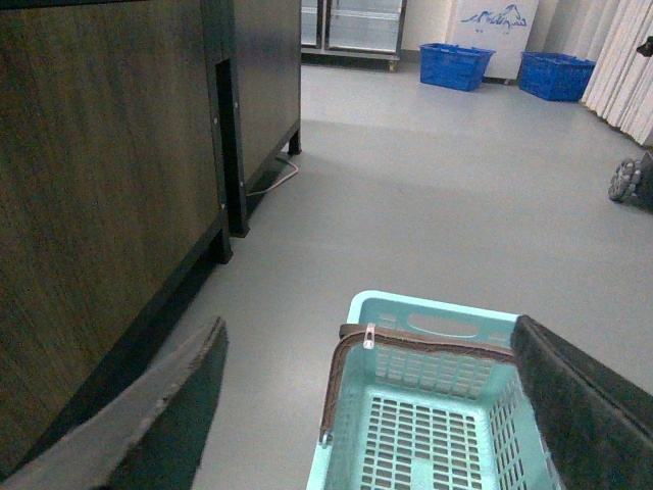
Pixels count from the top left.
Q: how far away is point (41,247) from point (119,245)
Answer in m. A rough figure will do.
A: About 0.14 meters.
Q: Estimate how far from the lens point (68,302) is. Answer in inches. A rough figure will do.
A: About 20 inches.
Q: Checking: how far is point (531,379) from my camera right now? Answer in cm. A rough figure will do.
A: About 9 centimeters.
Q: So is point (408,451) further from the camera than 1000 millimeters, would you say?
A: No.
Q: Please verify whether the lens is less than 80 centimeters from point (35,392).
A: Yes.
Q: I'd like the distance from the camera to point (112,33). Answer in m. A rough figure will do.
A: About 0.53 meters.
